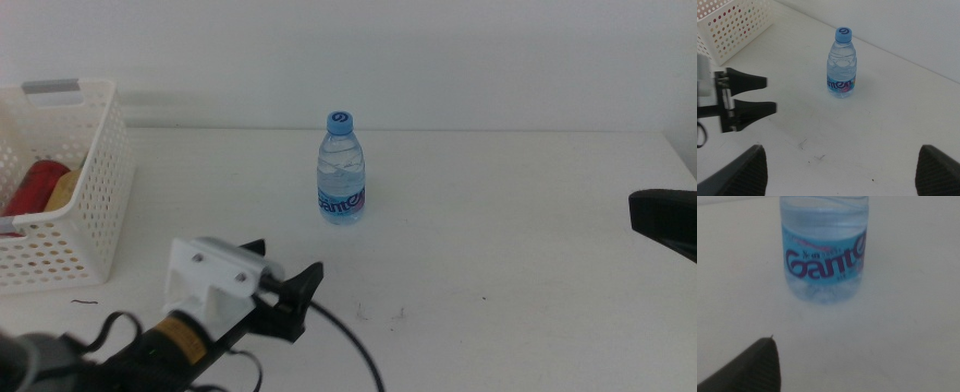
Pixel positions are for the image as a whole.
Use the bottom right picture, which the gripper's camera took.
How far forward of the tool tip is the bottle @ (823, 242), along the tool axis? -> approx. 0.131 meters
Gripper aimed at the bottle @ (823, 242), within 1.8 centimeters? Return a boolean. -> false
